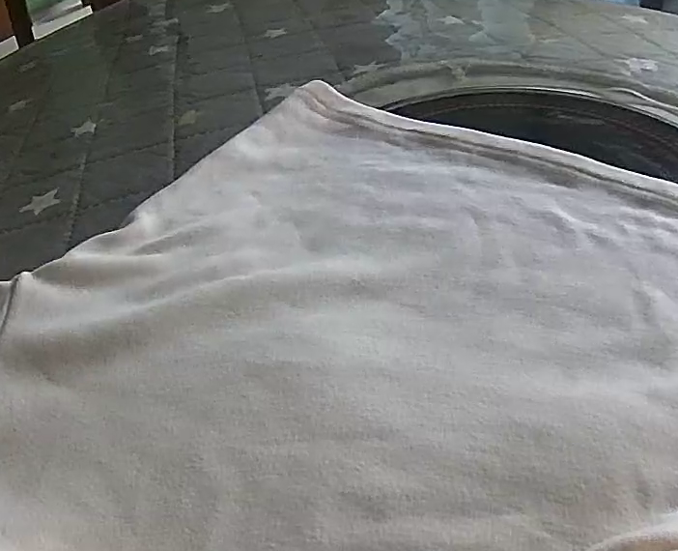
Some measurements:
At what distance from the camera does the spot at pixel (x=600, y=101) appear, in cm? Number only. 39.9
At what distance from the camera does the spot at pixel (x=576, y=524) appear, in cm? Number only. 17.1
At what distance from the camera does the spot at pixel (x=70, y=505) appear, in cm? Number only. 19.8
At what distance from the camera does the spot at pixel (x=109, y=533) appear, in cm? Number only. 18.8
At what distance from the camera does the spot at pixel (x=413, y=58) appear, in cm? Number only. 48.3
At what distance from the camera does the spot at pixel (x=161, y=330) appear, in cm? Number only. 26.0
